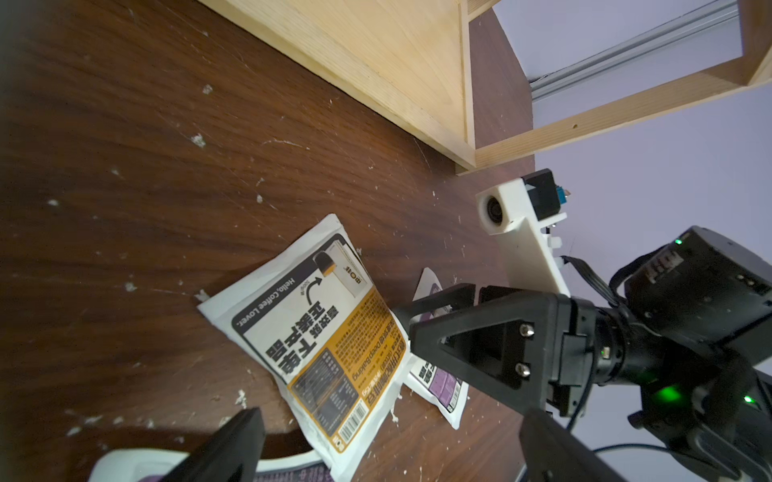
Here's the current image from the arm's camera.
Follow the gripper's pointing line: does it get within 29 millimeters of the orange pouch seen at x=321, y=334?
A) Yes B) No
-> B
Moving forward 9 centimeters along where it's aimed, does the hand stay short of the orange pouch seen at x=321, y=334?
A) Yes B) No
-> B
